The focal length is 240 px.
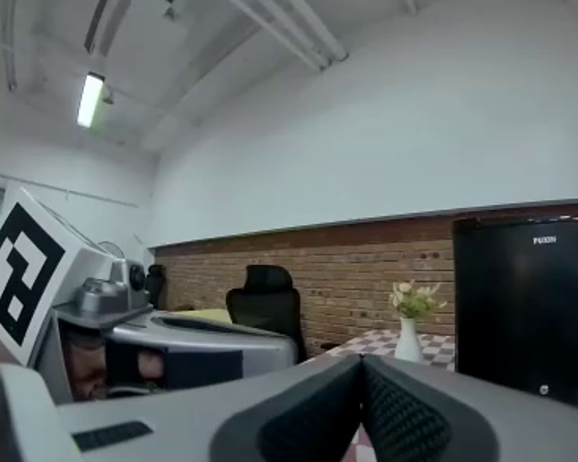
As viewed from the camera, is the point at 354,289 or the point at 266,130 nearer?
the point at 354,289

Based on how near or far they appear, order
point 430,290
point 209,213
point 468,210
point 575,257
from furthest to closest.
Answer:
point 209,213, point 468,210, point 430,290, point 575,257

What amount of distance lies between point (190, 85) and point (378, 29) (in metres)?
2.240

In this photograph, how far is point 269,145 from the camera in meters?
2.135

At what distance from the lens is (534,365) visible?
0.293 meters

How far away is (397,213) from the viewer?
122.5cm

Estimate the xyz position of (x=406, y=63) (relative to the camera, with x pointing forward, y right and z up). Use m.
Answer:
(1.300, 0.722, 1.169)

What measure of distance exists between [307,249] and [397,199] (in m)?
0.813

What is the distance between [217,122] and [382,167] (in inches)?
96.65

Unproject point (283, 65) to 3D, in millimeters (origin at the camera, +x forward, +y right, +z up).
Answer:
(2268, -146, 1709)

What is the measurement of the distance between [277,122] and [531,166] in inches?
78.07

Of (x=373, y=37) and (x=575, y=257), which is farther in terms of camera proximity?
(x=373, y=37)

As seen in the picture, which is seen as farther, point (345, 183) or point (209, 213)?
point (209, 213)

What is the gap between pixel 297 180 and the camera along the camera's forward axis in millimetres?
1815

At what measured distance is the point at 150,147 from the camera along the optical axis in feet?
14.168

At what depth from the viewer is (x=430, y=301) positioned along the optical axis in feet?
2.203

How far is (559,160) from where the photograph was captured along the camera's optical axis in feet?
2.076

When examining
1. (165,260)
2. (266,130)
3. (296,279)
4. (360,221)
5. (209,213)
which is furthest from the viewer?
(165,260)

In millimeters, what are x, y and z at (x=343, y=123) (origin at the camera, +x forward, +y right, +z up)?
(1590, 354, 769)

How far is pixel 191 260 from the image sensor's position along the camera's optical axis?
125.78 inches

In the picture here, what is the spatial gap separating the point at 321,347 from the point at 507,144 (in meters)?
1.633

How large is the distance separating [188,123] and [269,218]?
2.557 metres

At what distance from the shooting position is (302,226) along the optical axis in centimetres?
171.3
